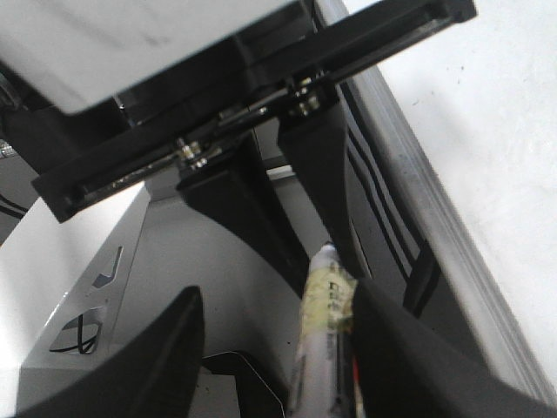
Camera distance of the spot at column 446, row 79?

Approximately 0.238 m.

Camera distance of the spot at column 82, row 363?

Approximately 0.447 m.

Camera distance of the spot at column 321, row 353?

Approximately 0.104 m.

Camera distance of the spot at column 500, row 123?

Approximately 0.208 m.

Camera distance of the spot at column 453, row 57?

Approximately 0.237 m.

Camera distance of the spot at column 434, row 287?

Approximately 0.230 m.

